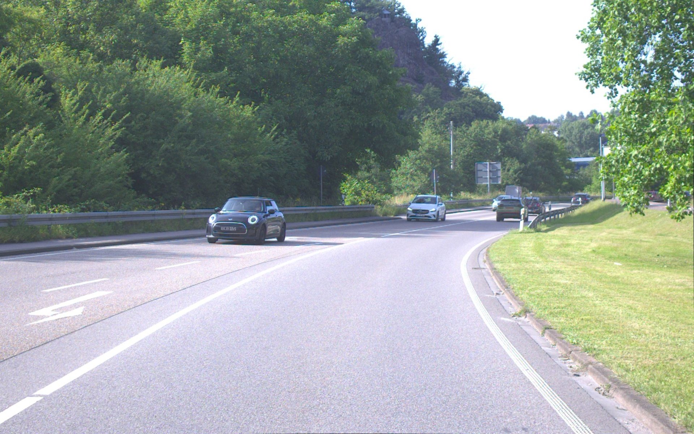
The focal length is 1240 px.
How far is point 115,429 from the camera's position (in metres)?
8.00

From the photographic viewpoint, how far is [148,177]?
47.7 meters

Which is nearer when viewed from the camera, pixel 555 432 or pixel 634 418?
pixel 555 432

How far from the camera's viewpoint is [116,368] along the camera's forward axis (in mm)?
10640

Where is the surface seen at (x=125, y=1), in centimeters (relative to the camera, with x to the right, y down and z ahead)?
(-1065, -1017, 6025)

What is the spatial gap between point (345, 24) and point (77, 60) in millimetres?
20422

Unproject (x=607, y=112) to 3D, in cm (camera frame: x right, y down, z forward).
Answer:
(686, -258, 3231)

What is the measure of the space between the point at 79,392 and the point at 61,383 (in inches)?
17.0

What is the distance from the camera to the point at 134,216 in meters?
39.5

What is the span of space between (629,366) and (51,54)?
4445cm

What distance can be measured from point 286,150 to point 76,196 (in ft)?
69.3

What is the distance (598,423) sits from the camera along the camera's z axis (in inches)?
332

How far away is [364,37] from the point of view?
65680 millimetres

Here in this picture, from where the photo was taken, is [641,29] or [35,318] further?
[641,29]

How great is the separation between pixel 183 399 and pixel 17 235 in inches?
892

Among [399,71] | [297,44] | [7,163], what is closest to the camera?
[7,163]

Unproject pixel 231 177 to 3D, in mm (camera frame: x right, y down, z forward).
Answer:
(-4724, -1437, 51626)

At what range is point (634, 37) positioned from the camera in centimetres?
3024

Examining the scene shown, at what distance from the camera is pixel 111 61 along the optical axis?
56719mm

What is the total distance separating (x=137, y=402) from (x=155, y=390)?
2.07ft

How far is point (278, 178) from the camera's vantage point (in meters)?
58.3

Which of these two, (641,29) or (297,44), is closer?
(641,29)

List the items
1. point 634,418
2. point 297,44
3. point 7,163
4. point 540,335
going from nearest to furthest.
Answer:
point 634,418 < point 540,335 < point 7,163 < point 297,44
